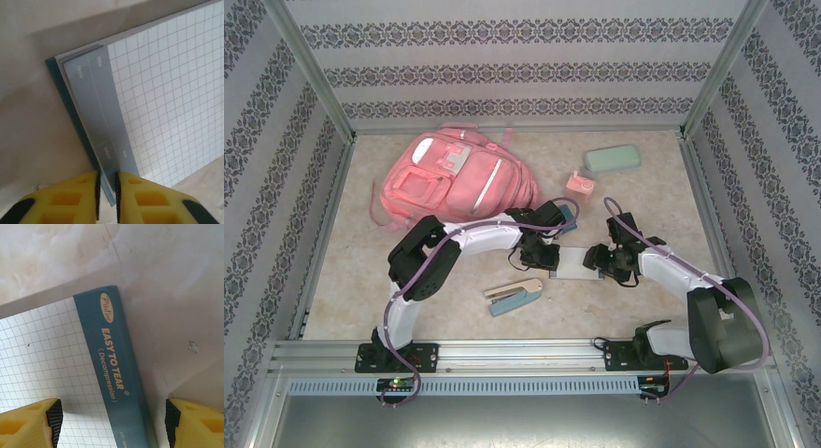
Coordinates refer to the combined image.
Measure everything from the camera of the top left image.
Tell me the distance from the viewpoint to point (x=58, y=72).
75 mm
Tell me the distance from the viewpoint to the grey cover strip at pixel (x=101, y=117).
87 mm
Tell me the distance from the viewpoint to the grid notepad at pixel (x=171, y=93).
99 mm
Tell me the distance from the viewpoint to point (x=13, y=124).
75 mm
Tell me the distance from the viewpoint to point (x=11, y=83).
70 mm
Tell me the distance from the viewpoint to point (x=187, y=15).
85 mm
